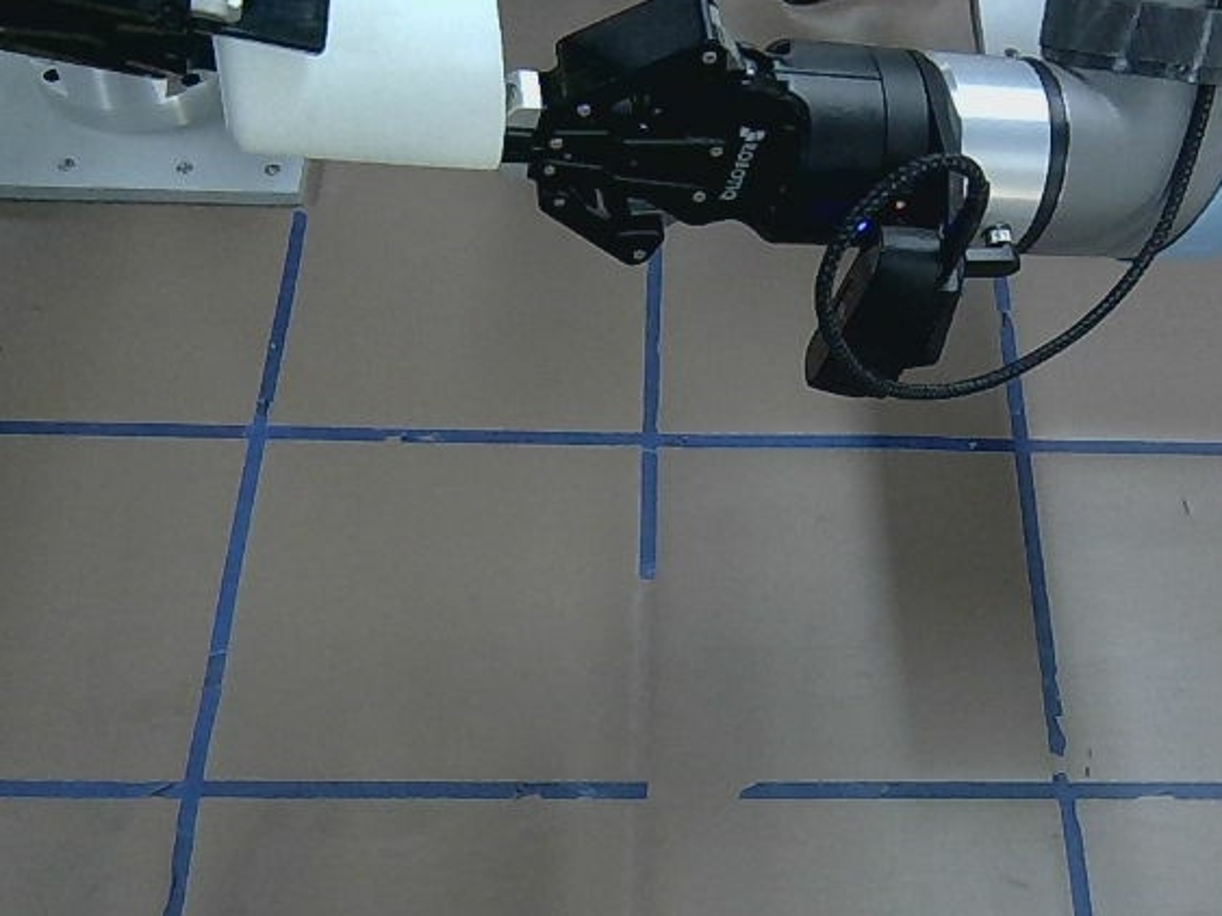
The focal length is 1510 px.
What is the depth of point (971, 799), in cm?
85.9
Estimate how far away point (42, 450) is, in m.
0.94
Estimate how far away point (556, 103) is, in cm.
52.6
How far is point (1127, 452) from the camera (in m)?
0.99
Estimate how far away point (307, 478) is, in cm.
94.4
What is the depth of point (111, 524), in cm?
91.9
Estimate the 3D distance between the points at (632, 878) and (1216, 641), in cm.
37.7
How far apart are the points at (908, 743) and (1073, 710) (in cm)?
10.2
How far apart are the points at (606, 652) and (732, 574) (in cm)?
9.2
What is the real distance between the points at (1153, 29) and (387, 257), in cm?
61.8
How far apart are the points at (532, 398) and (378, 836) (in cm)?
30.5
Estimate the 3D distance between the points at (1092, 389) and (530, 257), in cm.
39.1
